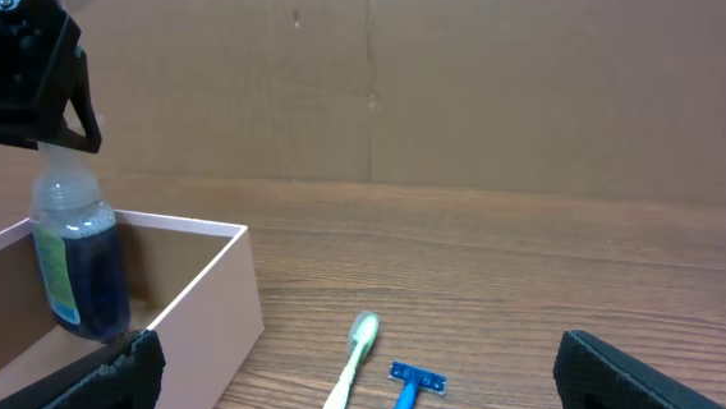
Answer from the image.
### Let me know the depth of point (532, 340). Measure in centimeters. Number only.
34.7

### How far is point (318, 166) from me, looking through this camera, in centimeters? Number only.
64.7

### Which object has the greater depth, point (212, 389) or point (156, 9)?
point (156, 9)

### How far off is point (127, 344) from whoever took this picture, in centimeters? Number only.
8.3

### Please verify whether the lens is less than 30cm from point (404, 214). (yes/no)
No

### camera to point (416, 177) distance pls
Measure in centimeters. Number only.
62.9

